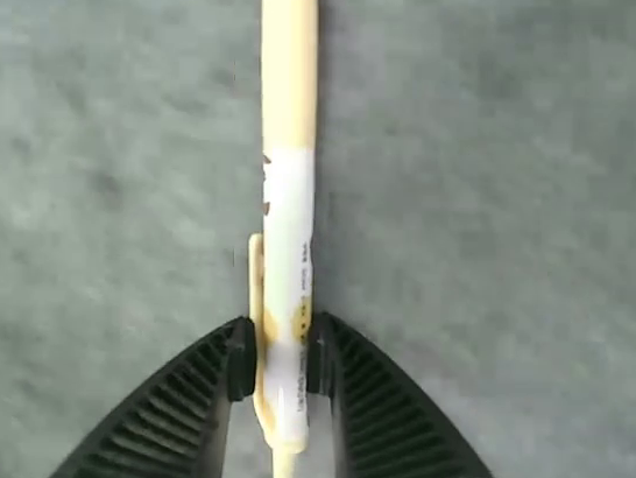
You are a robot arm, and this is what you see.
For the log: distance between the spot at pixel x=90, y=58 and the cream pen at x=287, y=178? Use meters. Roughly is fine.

Around 0.05 m, point to point.

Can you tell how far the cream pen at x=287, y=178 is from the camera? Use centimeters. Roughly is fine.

That's 11 cm.

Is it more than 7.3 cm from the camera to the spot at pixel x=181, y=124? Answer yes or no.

Yes

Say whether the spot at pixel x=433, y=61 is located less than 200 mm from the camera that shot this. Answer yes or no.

Yes

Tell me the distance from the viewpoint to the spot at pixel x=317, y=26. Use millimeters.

115 mm from the camera.

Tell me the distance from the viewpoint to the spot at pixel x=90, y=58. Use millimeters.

Around 121 mm.

